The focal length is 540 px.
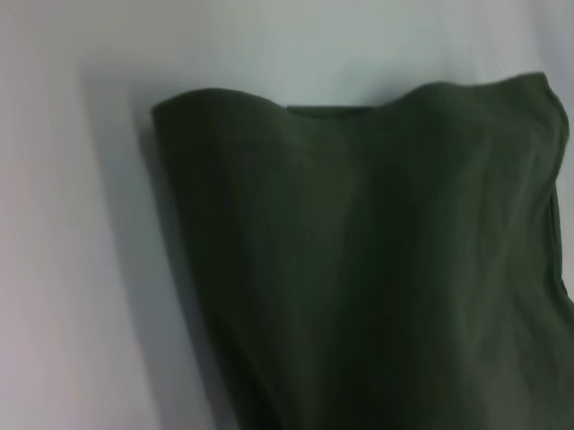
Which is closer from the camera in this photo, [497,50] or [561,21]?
[497,50]

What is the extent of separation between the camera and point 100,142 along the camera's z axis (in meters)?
0.184

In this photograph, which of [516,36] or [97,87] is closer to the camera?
[97,87]

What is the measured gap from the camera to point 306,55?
25.8cm

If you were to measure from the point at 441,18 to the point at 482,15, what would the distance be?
0.212 ft

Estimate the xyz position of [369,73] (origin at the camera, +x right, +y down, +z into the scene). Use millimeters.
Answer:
(49, -80, 299)

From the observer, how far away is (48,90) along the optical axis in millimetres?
172

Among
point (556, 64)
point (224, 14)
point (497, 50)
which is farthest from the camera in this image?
point (556, 64)

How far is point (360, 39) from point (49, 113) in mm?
182

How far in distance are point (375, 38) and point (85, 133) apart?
188 mm

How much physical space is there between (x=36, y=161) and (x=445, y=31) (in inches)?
11.47

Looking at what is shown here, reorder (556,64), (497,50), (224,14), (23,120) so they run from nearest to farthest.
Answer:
(23,120)
(224,14)
(497,50)
(556,64)

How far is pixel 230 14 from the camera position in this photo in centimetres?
23.1

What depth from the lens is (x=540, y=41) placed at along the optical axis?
19.47 inches

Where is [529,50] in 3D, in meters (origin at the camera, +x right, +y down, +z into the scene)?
(0.212, -0.144, 0.470)

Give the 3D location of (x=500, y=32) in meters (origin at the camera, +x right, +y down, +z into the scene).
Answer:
(0.171, -0.145, 0.429)

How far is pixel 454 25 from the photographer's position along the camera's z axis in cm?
37.7

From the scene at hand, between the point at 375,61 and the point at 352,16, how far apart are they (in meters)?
0.028

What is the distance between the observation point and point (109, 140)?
186 millimetres

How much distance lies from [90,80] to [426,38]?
0.779 feet

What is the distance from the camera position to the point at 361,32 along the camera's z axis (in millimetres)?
298

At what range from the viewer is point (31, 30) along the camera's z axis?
0.171 m
